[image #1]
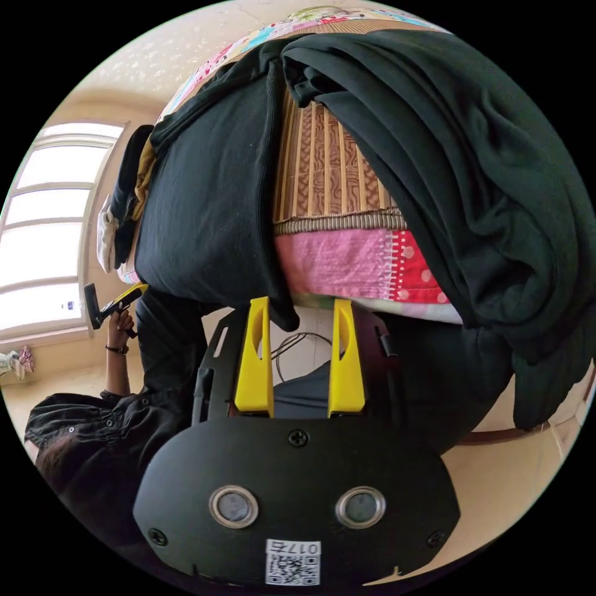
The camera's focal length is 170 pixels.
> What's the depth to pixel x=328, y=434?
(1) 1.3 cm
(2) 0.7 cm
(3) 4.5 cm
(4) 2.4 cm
3
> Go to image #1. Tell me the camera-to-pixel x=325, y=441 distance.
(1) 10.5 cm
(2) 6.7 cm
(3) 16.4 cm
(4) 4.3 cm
4
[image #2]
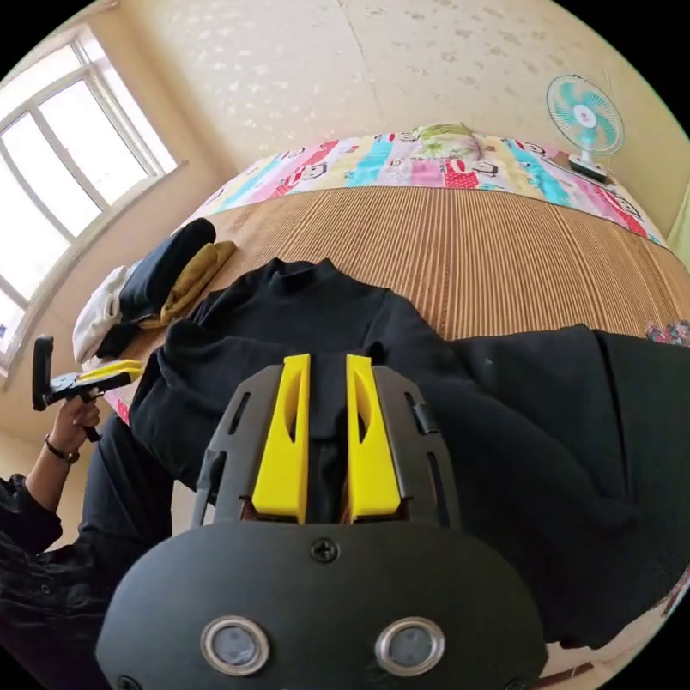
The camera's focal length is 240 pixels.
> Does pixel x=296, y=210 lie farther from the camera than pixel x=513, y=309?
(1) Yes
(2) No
1
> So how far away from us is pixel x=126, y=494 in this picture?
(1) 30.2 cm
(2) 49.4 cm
1
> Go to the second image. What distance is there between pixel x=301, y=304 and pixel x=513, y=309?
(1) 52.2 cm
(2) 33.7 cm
2
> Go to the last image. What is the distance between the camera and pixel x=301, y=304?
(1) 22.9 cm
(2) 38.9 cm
2
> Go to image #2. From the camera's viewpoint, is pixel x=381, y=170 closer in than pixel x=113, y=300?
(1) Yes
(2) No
2
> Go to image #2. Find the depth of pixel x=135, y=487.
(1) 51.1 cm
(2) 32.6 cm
2
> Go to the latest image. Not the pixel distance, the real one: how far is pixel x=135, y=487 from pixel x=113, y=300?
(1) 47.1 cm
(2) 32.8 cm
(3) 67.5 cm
1
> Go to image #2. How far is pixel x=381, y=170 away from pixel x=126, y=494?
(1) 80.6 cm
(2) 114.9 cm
2
